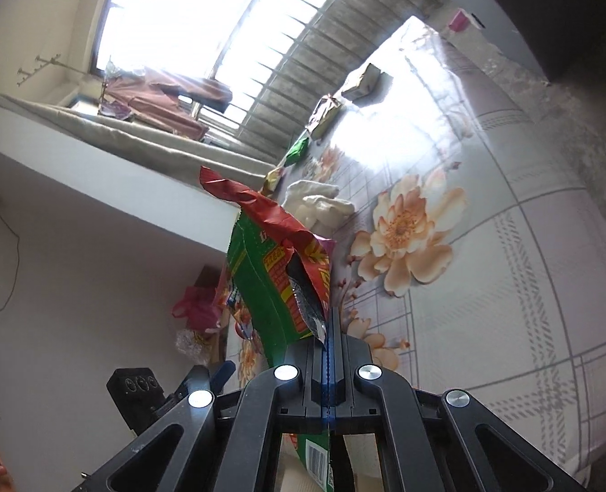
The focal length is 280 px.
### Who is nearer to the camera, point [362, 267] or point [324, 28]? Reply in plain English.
Closer: point [362, 267]

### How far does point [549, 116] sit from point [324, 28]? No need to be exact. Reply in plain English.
Approximately 66 inches.

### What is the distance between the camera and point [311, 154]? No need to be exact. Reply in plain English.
Depth: 20 inches.

